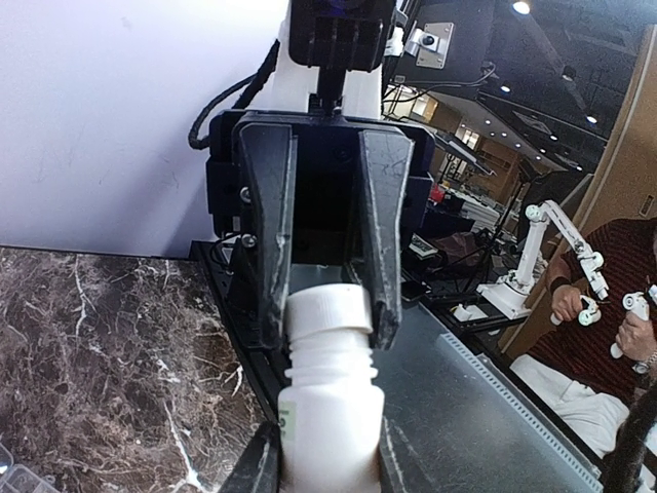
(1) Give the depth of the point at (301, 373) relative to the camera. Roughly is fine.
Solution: 9 cm.
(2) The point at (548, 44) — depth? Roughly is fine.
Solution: 300 cm.
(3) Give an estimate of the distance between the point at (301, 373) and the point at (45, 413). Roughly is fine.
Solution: 37 cm.
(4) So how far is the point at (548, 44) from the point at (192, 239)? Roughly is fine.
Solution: 438 cm.
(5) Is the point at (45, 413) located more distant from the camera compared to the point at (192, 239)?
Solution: No.
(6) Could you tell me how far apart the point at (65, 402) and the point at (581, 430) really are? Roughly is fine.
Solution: 101 cm.
